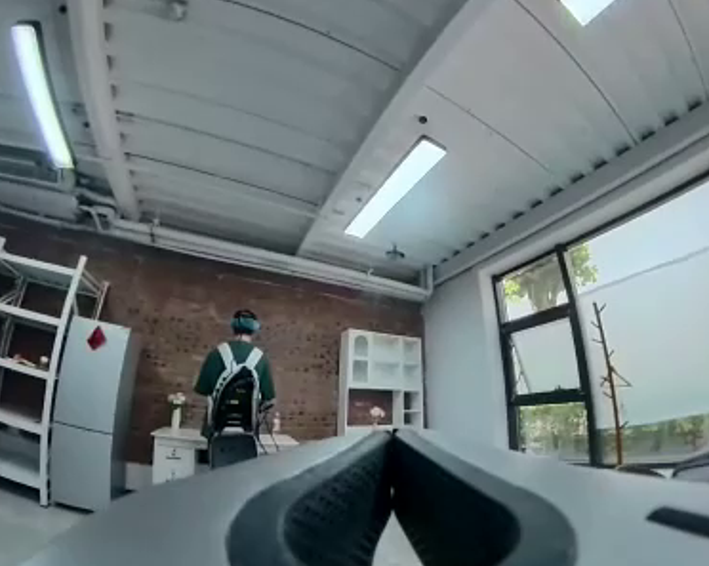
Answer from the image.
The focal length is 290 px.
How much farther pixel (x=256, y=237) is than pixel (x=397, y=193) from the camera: 1.34 m.
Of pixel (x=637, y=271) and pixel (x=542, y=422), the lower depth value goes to pixel (x=637, y=271).
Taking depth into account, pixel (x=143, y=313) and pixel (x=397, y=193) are 2.72 m apart.
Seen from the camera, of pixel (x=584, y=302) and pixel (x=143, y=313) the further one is pixel (x=143, y=313).
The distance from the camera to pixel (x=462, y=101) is 1.62 m.
